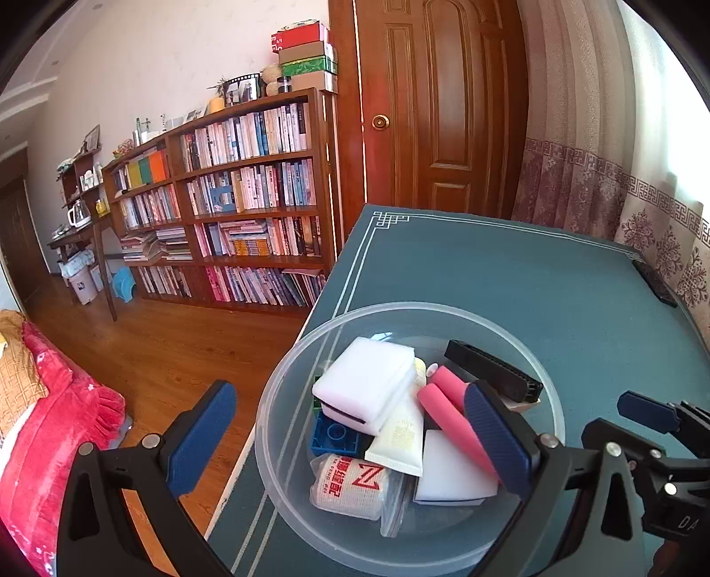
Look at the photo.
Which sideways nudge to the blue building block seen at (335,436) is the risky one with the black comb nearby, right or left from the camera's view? right
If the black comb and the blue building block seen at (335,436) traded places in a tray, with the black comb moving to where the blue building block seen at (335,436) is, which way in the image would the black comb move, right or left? left
